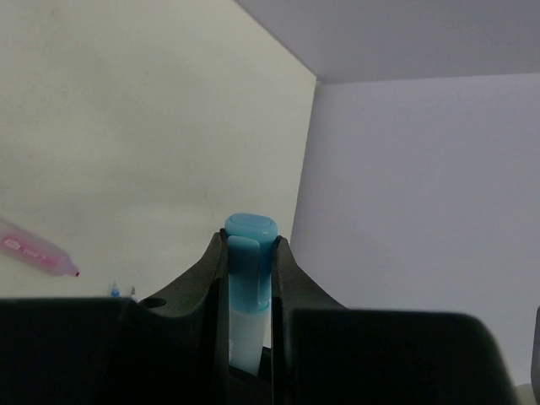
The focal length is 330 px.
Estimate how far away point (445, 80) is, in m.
0.635
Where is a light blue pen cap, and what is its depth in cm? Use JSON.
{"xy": [251, 234], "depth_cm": 13.3}
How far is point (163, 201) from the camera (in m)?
0.440
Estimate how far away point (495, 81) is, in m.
0.591
